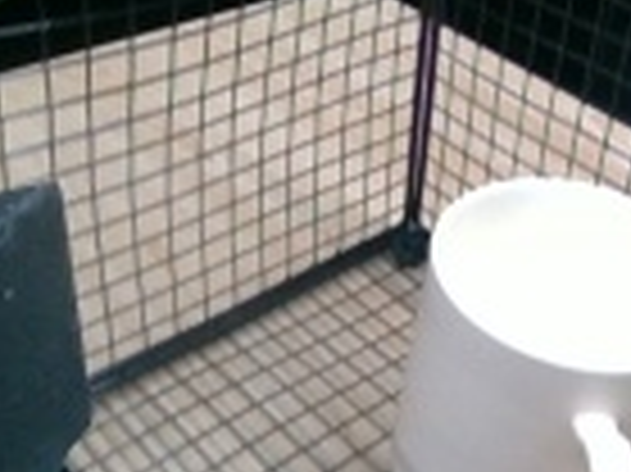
(1) If I'm looking through this camera, how far away is the point at (x=469, y=310)? A rough figure will do. Write numbers in words.
Solution: two hundred forty-six millimetres
(2) what depth is the point at (x=165, y=120) at
A rough figure will do. Write numbers in words.
Solution: five hundred eleven millimetres
(3) If you measured straight from the point at (x=469, y=310) to the point at (x=619, y=383) with a ruler, what would you get? A rough figure will do. Write numbers in words.
Solution: forty-one millimetres
(4) At what distance from the camera does the point at (x=628, y=265) appear? A rough figure will do. Write numbers in words.
Solution: two hundred sixty-six millimetres
